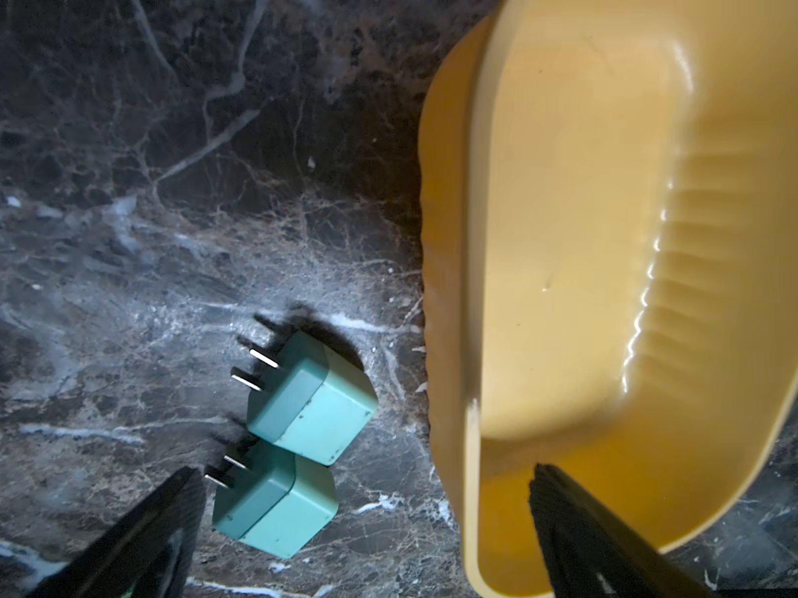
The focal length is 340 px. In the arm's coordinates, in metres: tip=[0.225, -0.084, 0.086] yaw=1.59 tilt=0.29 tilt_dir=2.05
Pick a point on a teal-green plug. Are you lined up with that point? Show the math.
Teal-green plug: at (311, 403)
Going straight down, the gripper lands at: (332, 382)
Error right in the image ~ -0.009 m
Error up in the image ~ -0.009 m
Image right, in the arm's axes = (cos(yaw), sin(yaw)) = (cos(1.59), sin(1.59)) = (-0.019, 1.000)
Image up, in the arm's axes = (-sin(yaw), cos(yaw)) = (-1.000, -0.019)
Move = error right * image right + error up * image up = -0.009 * (-0.019, 1.000) + (-0.009) * (-1.000, -0.019) = (0.009, -0.009) m
Goal = tip + move = (0.225, -0.084) + (0.009, -0.009) = (0.234, -0.093) m
Length of the move = sqrt(0.009**2 + (-0.009)**2) = 0.013 m
Lined up (within 0.02 m)? 0.013 < 0.02, so yes
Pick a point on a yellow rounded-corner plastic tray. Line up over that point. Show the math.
Yellow rounded-corner plastic tray: at (634, 133)
Going straight down, the gripper lands at: (332, 382)
Error right in the image ~ 0.153 m
Error up in the image ~ 0.091 m
Image right, in the arm's axes = (cos(yaw), sin(yaw)) = (cos(1.59), sin(1.59)) = (-0.019, 1.000)
Image up, in the arm's axes = (-sin(yaw), cos(yaw)) = (-1.000, -0.019)
Move = error right * image right + error up * image up = 0.153 * (-0.019, 1.000) + 0.091 * (-1.000, -0.019) = (-0.094, 0.151) m
Goal = tip + move = (0.225, -0.084) + (-0.094, 0.151) = (0.131, 0.067) m
Length of the move = sqrt((-0.094)**2 + 0.151**2) = 0.178 m
Lined up before moving (within 0.02 m)? 0.178 >= 0.02, so no
